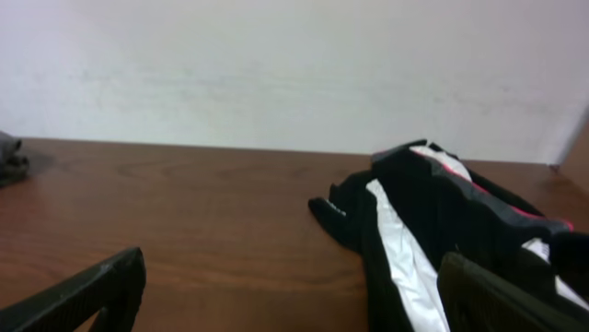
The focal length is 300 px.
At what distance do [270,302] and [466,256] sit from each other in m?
0.249

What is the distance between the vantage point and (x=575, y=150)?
1.957 feet

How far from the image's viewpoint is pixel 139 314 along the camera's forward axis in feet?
1.049

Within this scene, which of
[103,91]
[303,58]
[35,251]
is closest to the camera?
[35,251]

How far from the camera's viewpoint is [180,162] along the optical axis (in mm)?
584

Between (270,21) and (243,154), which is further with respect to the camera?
(243,154)

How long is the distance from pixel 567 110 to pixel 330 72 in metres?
0.471

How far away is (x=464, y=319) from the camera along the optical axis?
8.3cm

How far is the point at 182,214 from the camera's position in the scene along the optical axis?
458 millimetres

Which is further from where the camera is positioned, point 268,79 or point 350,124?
point 350,124

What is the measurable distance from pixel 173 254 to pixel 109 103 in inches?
15.73

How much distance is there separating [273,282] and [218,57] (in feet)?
1.351

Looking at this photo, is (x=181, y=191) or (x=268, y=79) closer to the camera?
(x=181, y=191)

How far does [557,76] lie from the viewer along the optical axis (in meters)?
0.548

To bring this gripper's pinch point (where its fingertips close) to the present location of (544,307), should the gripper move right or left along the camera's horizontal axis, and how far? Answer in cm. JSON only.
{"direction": "right", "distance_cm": 5.6}

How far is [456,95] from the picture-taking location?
57.6cm

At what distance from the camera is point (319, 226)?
17.66 inches

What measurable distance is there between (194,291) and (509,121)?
0.651 m

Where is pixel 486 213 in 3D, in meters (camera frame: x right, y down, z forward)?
(0.281, 0.071, 0.428)

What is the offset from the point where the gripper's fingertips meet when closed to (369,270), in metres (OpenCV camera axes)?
(0.095, 0.094, 0.267)

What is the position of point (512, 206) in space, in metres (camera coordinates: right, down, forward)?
(0.342, 0.064, 0.459)

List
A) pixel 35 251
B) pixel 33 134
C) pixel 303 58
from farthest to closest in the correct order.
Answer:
1. pixel 33 134
2. pixel 303 58
3. pixel 35 251

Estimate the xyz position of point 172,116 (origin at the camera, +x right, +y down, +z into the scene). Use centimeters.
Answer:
(-25.1, -10.0, 62.6)

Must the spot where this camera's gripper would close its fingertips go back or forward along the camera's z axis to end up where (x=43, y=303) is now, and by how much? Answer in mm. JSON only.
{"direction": "back", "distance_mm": 33}

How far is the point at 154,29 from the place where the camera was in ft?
1.765

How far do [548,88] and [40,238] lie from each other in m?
0.880

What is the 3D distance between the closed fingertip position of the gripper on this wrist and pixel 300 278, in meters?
0.292
